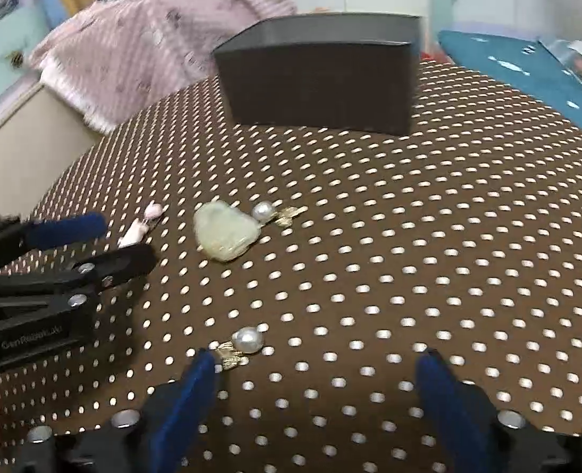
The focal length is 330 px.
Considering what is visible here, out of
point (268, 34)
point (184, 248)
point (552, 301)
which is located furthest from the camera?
point (268, 34)

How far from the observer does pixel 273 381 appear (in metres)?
0.123

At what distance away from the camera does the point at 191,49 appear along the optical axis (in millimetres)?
741

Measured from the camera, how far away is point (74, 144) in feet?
2.862

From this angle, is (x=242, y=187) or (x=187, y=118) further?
(x=187, y=118)

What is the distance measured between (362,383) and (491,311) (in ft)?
0.216

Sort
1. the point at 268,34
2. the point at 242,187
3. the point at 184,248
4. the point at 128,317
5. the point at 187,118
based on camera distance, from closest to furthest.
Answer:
the point at 128,317 < the point at 184,248 < the point at 242,187 < the point at 268,34 < the point at 187,118

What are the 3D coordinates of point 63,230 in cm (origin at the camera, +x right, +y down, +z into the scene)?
(-14.9, -0.8, 17.7)

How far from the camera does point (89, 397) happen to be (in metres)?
0.131

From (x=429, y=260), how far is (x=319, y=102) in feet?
0.440

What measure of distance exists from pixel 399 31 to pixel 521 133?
0.128 m

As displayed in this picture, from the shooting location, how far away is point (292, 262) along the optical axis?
0.524ft

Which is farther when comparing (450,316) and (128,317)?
(128,317)

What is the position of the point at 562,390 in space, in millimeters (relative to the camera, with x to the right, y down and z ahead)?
(111, 61, 89)

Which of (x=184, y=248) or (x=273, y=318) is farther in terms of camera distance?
(x=184, y=248)

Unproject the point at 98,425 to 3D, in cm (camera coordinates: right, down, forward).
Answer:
(-9.7, 8.8, 12.0)

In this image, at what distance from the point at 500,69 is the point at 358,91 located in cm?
106.2

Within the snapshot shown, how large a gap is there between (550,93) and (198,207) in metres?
1.140

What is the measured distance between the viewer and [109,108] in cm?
80.8

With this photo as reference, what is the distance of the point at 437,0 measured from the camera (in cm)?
103.3

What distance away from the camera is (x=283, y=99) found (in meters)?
0.224

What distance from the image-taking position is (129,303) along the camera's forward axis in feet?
0.538

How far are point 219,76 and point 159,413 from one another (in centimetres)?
23.1
